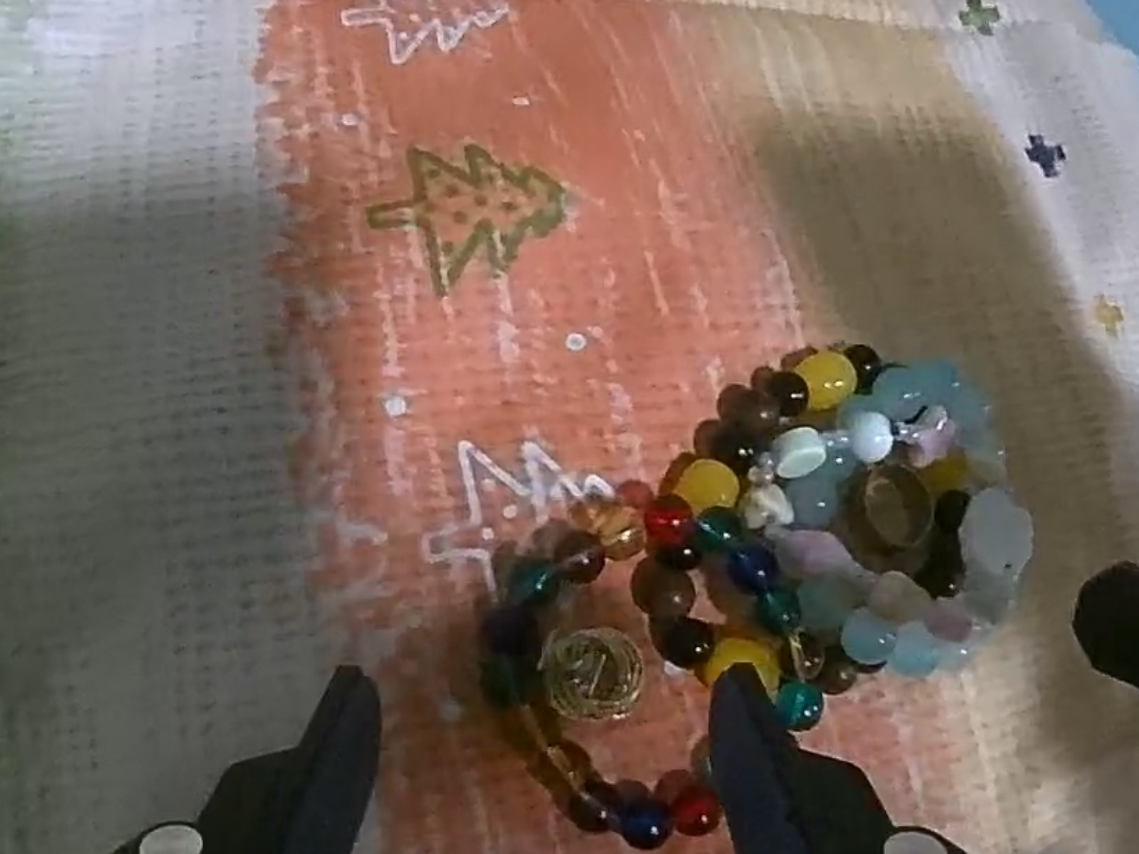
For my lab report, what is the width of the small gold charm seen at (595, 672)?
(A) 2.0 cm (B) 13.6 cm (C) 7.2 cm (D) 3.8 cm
(A) 2.0 cm
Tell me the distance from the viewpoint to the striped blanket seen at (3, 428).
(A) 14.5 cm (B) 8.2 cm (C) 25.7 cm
(A) 14.5 cm
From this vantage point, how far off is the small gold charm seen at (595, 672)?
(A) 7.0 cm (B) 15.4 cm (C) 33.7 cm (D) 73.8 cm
(B) 15.4 cm
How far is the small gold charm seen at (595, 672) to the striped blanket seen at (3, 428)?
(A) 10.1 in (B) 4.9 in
(B) 4.9 in
